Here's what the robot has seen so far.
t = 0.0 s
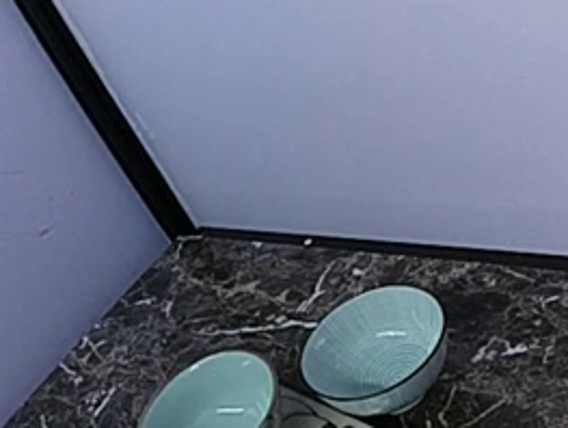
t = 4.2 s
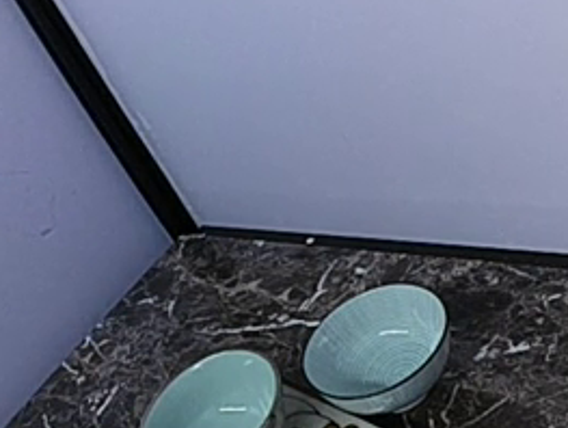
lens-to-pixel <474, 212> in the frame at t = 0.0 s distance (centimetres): 64.4
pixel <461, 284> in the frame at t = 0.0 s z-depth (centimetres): 61.9
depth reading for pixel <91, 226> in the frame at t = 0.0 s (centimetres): 91.7
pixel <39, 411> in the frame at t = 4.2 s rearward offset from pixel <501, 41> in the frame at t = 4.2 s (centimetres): 25.5
